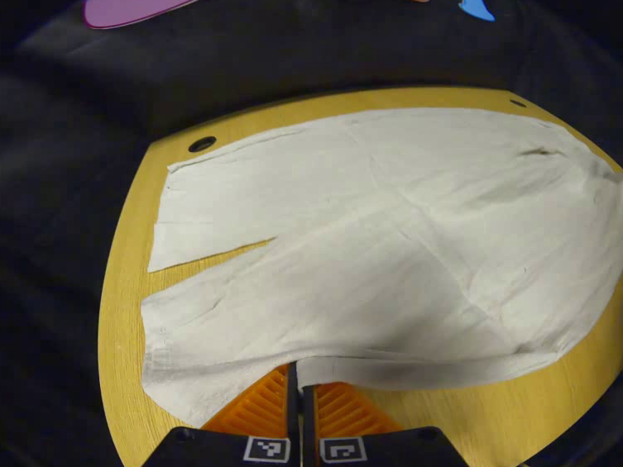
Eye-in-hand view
Between the point at 438,120 and the round light-wood worktop near 122,302, the nearer to the camera turns out to be the round light-wood worktop near 122,302.
In camera coordinates, the pale off-white cloth trousers near 387,245 has a depth of 20.4 cm.
The point at 279,427 lies at roughly 7.3 cm from the camera.
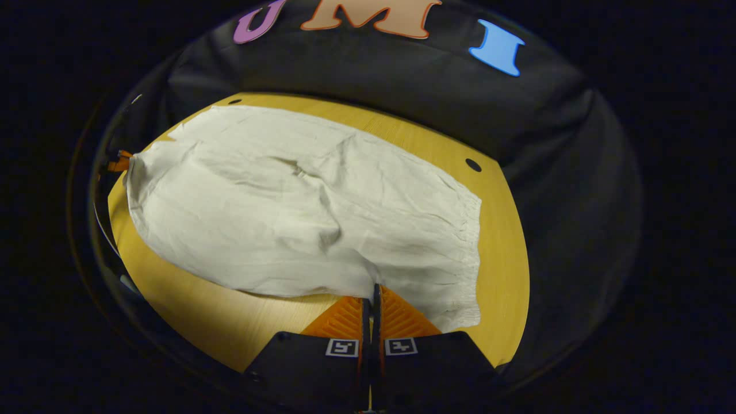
Between the worktop near 512,241 and the trousers near 299,213, the nearer to the camera turns out to be the trousers.
In camera coordinates, the point at 412,108 has a depth of 43.6 cm.
The point at 388,172 lies at roughly 29.3 cm from the camera.
